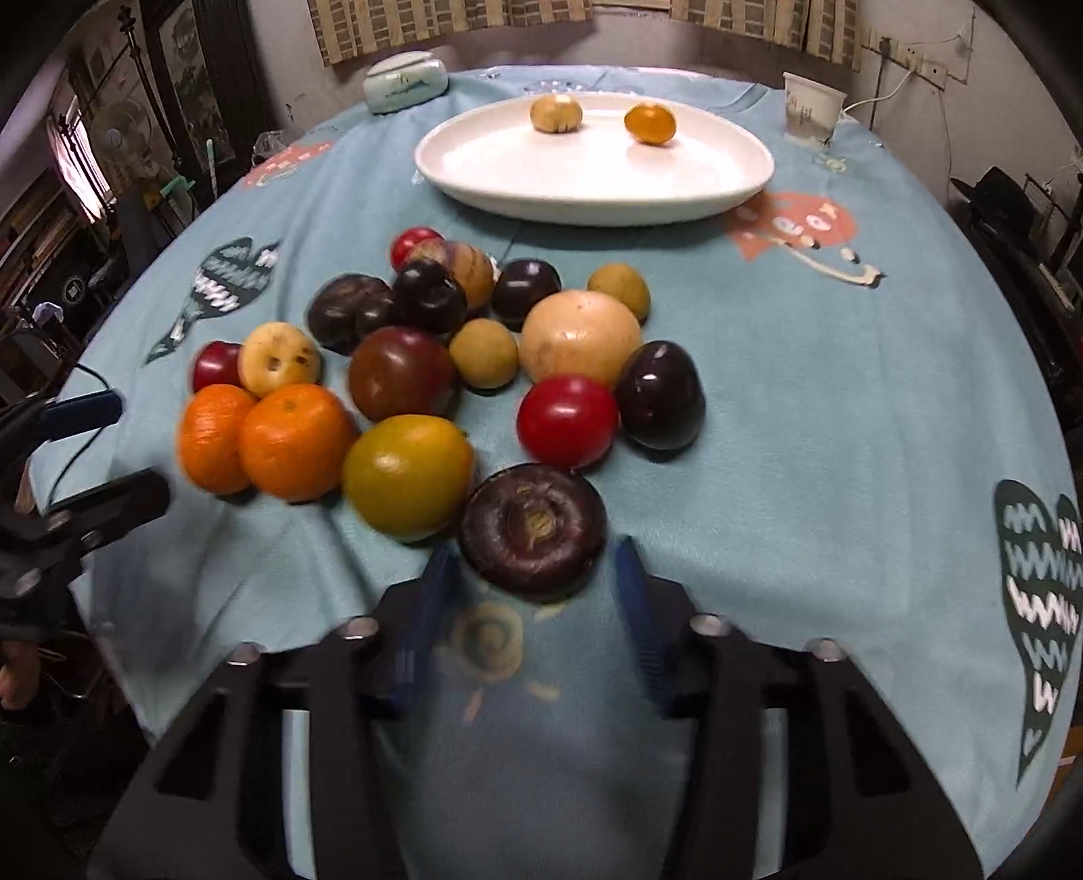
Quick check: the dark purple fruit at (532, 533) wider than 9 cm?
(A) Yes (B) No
B
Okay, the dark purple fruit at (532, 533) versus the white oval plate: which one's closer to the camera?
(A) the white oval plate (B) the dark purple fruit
B
